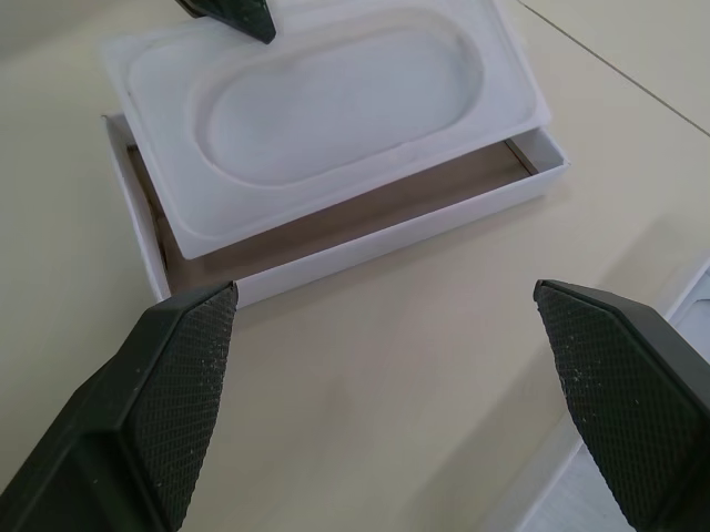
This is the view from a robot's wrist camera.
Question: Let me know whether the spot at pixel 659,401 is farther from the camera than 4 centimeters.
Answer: yes

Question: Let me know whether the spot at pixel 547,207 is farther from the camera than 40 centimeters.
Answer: no

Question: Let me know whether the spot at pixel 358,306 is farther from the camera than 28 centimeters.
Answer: no

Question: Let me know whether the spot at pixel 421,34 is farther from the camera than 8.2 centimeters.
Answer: yes

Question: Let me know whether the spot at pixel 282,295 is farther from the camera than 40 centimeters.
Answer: no

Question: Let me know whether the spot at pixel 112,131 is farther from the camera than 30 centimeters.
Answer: no

